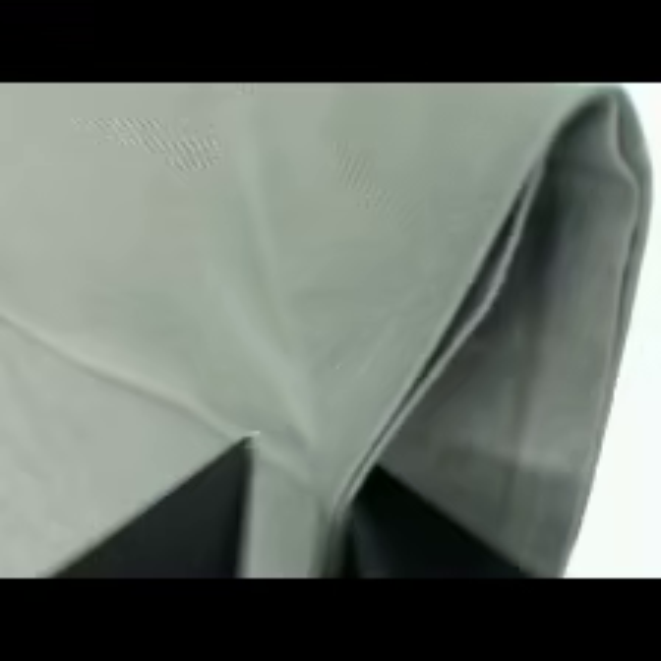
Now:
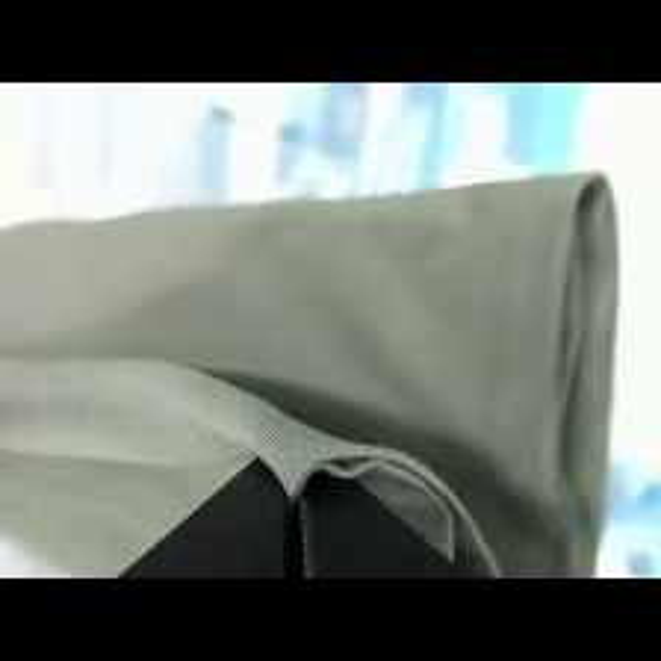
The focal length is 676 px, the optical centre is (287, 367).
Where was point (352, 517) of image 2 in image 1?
on the gripper
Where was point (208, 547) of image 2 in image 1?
on the gripper
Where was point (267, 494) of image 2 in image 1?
on the gripper
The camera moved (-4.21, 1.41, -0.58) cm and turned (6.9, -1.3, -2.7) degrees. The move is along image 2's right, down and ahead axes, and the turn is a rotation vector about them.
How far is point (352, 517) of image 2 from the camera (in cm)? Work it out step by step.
Same point in image 1: it moves with the camera, so can't triangulate
Depth by eye ≈ 14.3 cm
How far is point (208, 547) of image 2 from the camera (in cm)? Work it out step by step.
Same point in image 1: it moves with the camera, so can't triangulate
Depth by eye ≈ 13.0 cm
